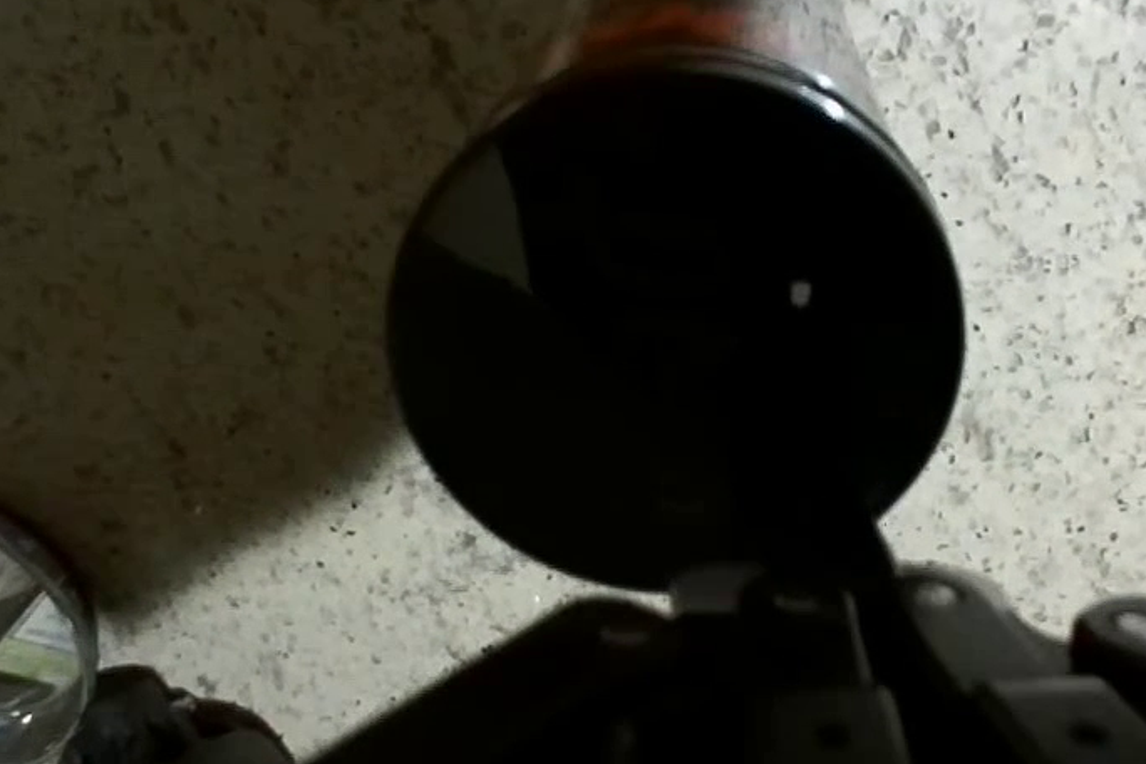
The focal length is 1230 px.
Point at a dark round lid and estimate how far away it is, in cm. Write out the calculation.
Location: (679, 317)
Endpoints: (400, 406), (938, 224)
Span in the image = √((938 − 400)² + (406 − 224)²) = 568 px
Real span ≈ 7.8 cm
Depth = focal length × real span / span in the image = 1230 × 7.8 / 568 = 16.9 cm
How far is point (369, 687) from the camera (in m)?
0.479
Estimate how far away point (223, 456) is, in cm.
43.7
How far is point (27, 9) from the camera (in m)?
0.371
